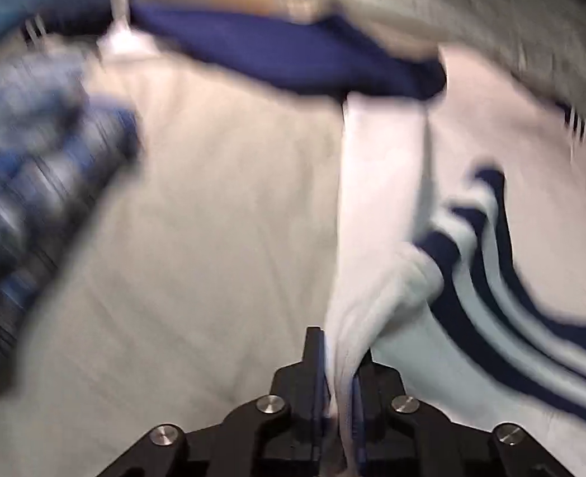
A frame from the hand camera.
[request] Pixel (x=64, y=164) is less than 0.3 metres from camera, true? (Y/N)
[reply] Y
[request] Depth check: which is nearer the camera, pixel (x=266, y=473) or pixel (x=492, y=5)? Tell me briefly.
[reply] Of pixel (x=492, y=5) and pixel (x=266, y=473), the one nearer the lens is pixel (x=266, y=473).
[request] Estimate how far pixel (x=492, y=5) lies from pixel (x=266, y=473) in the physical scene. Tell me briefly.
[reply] In the real scene, pixel (x=266, y=473) and pixel (x=492, y=5) are separated by 0.936 metres, point to point.
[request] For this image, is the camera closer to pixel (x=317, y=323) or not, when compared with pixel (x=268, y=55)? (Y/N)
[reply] Y
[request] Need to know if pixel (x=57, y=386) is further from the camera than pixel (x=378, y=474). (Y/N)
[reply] Y
